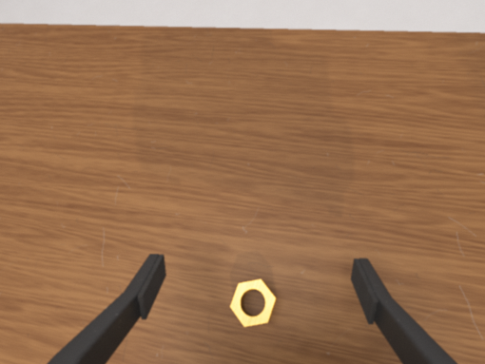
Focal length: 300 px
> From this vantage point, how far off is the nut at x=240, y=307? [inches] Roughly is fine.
8 inches.
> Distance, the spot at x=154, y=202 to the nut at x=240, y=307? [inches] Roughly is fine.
4 inches.
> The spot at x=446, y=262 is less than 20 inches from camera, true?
Yes.
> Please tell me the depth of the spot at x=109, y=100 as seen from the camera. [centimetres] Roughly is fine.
30 centimetres.
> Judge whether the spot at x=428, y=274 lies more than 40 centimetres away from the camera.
No.
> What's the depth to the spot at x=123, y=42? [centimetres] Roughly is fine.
32 centimetres.
